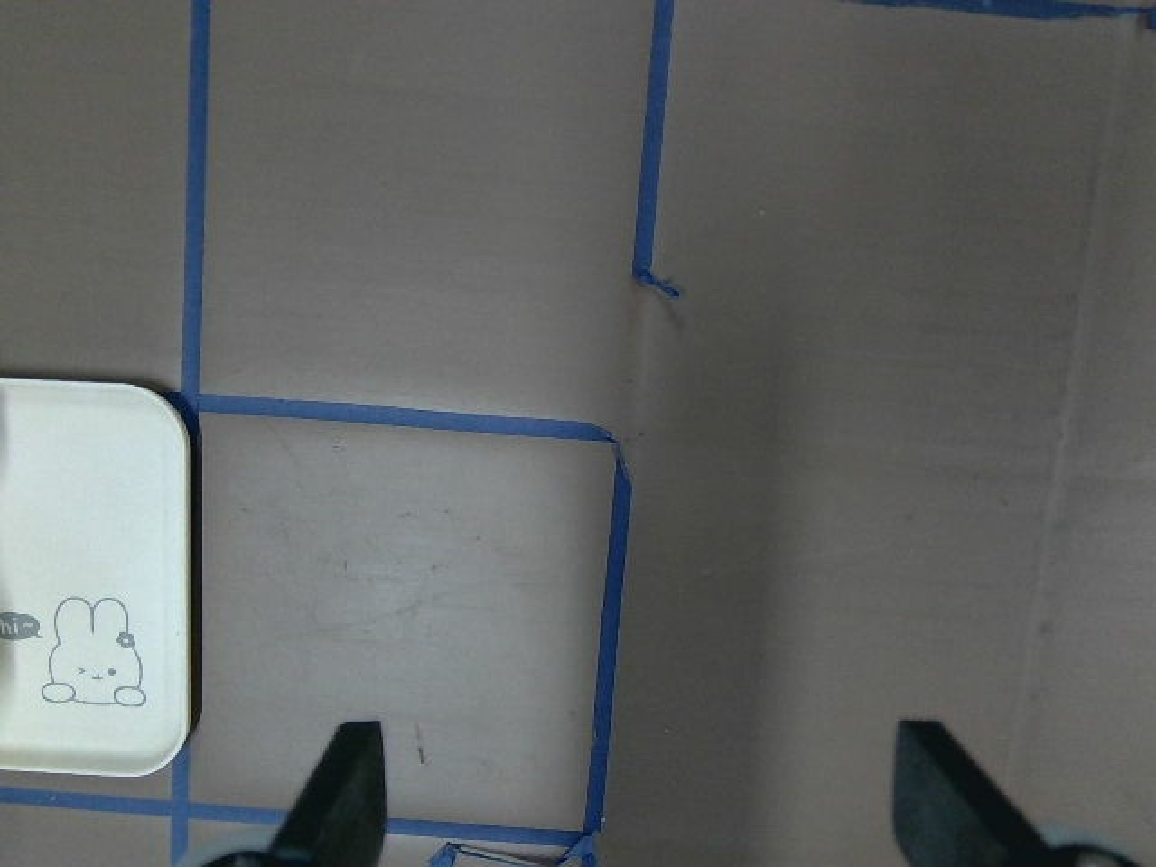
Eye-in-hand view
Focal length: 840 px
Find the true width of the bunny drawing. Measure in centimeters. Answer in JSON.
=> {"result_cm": 4.7}
